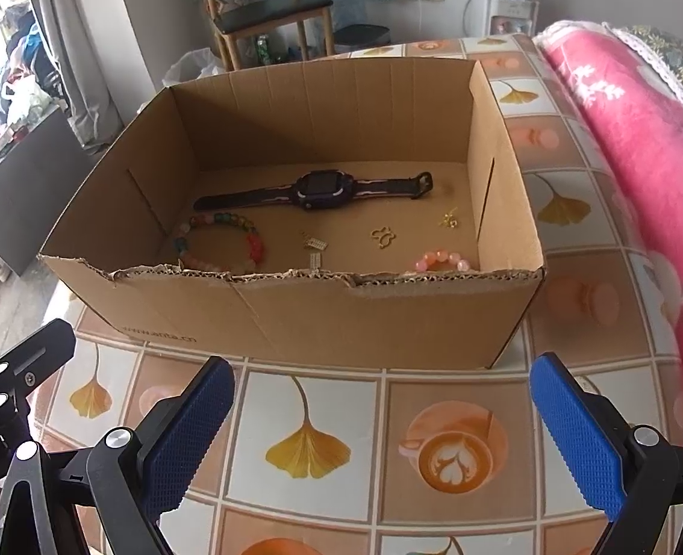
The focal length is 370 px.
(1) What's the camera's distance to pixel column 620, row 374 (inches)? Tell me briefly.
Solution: About 7.4 inches.
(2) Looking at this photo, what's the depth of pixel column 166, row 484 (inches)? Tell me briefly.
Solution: Its depth is about 2.7 inches.
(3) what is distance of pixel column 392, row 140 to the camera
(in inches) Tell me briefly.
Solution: Approximately 12.9 inches.
